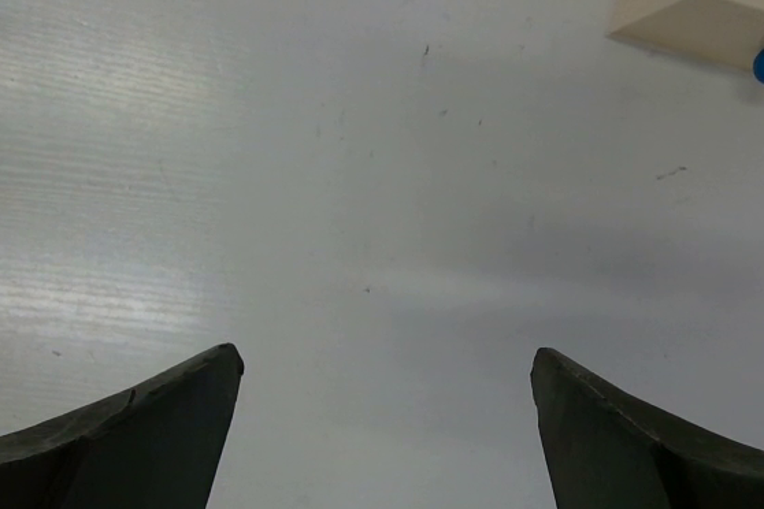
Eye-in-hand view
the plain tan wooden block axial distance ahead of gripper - 15 centimetres.
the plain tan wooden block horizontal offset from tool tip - Right by 13 centimetres.
